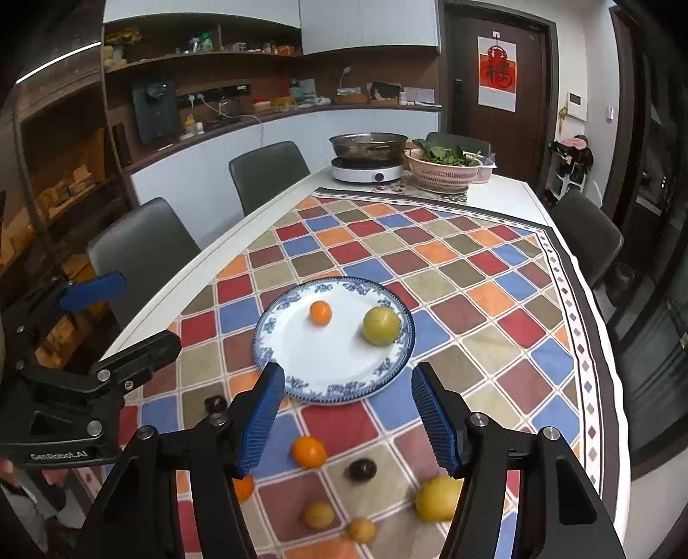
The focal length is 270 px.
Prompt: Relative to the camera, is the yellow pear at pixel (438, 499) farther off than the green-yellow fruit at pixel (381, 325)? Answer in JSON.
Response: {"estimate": false}

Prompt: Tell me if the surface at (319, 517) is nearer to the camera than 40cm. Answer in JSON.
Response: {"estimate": true}

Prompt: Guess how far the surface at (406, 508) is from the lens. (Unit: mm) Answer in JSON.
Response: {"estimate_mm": 189}

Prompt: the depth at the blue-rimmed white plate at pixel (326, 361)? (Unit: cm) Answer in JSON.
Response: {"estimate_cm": 32.5}

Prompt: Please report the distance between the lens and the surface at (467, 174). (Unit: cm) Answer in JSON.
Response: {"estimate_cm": 64.4}

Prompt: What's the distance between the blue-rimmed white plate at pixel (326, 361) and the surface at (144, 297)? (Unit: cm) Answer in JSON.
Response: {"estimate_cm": 77.2}

